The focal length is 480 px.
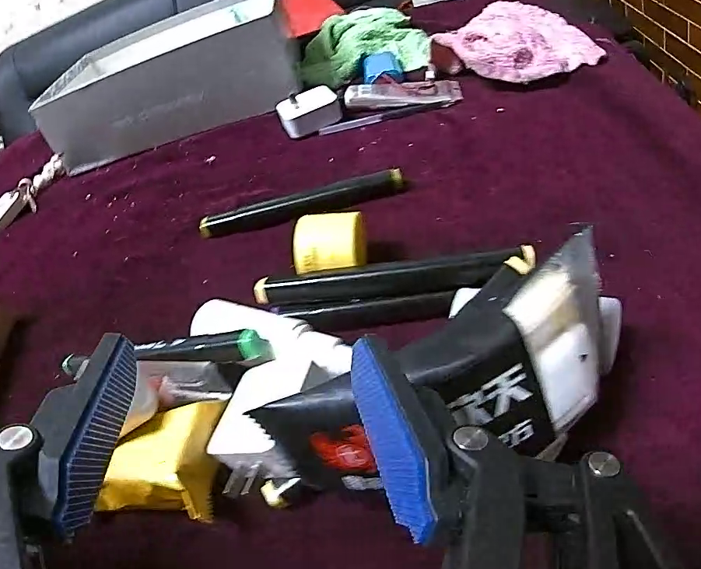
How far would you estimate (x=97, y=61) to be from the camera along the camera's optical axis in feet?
1.726

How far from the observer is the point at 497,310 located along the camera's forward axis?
14.0 centimetres

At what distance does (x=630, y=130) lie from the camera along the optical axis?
0.298 meters

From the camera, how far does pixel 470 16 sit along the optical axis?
481mm

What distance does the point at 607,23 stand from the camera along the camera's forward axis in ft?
2.935

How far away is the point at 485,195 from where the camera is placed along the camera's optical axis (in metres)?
0.295

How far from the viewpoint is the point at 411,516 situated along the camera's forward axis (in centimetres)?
7.4

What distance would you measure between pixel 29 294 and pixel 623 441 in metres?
0.418

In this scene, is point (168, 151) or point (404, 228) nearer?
point (404, 228)

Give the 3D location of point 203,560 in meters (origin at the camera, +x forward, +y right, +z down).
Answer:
(0.176, -0.055, 0.121)

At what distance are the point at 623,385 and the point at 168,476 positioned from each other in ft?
0.651

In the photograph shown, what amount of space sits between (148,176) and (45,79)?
1268 mm

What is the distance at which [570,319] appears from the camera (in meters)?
0.144

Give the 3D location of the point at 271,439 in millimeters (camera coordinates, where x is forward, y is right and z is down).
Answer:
(161, -26, 55)

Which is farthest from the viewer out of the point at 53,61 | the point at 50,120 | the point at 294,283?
the point at 53,61

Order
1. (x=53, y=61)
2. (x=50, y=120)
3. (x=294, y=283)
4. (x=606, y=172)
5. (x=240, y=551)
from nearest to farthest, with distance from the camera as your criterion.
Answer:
(x=240, y=551) → (x=294, y=283) → (x=606, y=172) → (x=50, y=120) → (x=53, y=61)

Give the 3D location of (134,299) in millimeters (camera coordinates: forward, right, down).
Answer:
(301, -144, 13)

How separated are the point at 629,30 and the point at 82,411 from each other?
1239 millimetres

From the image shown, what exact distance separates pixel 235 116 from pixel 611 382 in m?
0.395

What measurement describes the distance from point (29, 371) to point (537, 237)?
0.334m

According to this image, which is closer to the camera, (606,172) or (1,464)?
(1,464)

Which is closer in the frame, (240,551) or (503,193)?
(240,551)

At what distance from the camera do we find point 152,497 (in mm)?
181
